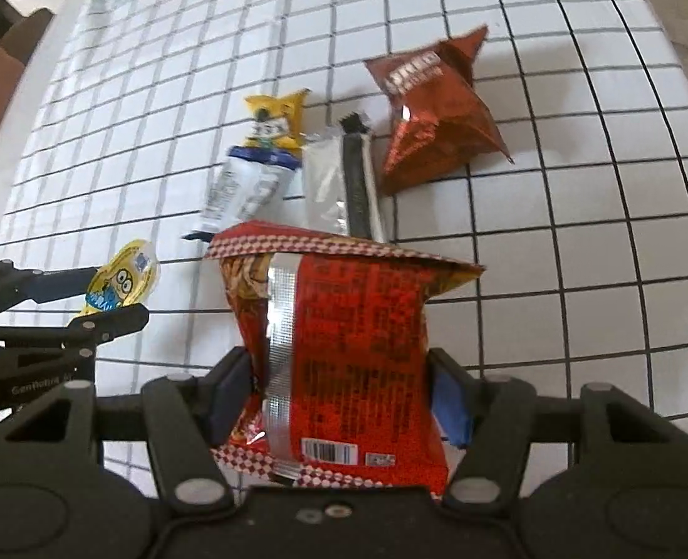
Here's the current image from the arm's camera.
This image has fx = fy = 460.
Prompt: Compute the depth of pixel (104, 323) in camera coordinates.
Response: It's roughly 237 millimeters from the lens.

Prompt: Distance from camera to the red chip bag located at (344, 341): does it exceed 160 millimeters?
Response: no

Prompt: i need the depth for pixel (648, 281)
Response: It's 222 millimeters away.

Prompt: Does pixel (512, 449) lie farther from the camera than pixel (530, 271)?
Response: no

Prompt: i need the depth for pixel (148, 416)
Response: Looks like 78 millimeters.

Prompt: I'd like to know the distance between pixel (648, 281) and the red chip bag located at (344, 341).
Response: 195 millimeters

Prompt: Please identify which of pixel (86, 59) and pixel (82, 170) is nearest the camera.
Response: Pretty sure it's pixel (82, 170).

